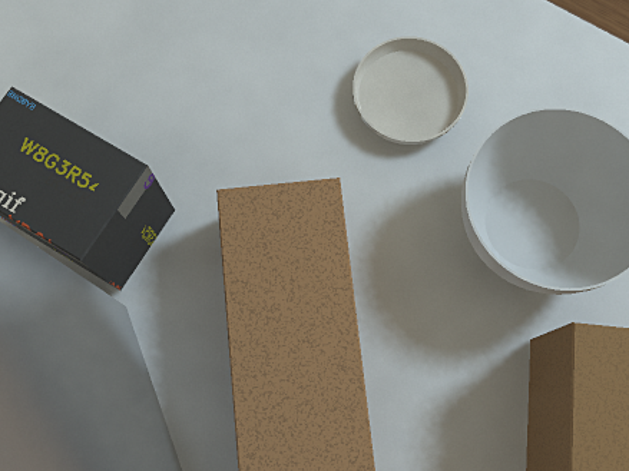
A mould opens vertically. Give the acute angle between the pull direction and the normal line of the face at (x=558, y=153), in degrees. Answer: 57
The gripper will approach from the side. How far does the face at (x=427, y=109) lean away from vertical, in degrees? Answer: 90
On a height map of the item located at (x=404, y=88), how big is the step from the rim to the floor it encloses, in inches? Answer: 0.3
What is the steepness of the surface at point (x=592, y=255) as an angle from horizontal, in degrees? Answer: 52
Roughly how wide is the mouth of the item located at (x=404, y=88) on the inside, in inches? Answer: 2.3
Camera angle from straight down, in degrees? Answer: 16
